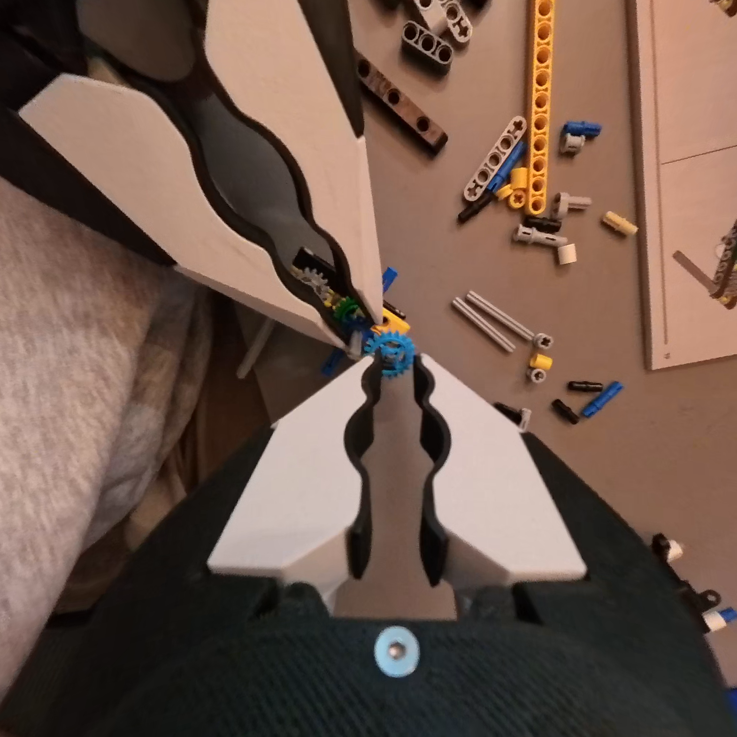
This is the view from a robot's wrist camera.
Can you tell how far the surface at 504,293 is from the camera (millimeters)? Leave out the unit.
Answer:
186
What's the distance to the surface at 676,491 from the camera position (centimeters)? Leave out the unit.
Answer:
19.5
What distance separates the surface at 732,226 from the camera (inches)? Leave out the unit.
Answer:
6.5
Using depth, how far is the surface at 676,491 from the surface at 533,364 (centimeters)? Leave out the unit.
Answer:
11.5
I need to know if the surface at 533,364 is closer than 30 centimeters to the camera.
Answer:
Yes.
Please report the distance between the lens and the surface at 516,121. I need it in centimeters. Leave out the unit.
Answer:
16.8
